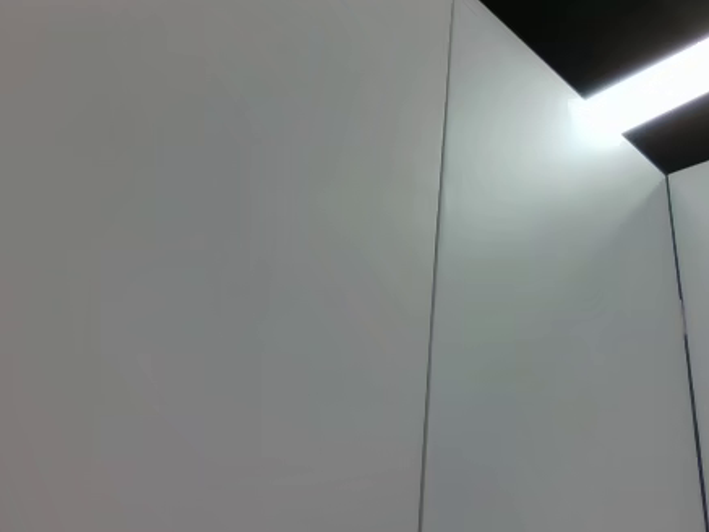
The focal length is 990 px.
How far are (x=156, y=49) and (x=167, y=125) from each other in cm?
6.0

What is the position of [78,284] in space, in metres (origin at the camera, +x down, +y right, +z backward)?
(0.011, -0.163, -0.580)

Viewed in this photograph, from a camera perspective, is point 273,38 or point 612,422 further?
point 612,422

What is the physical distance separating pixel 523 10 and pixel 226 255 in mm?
2481

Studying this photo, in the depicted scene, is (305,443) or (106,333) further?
(305,443)

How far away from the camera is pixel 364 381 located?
723mm

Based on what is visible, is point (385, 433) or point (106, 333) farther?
point (385, 433)

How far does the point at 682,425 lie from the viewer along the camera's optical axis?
1.03m

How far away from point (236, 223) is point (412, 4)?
0.38 m

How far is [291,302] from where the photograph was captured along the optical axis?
27.50 inches

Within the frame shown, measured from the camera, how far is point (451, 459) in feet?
2.50

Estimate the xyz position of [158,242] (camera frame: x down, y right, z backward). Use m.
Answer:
(-0.015, -0.127, -0.632)

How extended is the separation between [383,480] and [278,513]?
4.00 inches

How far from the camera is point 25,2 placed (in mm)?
622

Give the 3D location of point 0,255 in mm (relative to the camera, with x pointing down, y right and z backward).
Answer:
(-6, -199, -550)

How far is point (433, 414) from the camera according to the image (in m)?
0.77

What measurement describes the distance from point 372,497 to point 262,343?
132mm

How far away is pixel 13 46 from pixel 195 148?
0.459 feet

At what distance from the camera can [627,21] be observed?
2845 millimetres

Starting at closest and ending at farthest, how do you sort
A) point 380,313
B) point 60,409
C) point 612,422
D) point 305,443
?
point 60,409, point 305,443, point 380,313, point 612,422

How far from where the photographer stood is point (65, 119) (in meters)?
0.61

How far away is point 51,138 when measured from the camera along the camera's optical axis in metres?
0.60

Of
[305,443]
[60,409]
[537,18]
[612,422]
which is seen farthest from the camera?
[537,18]
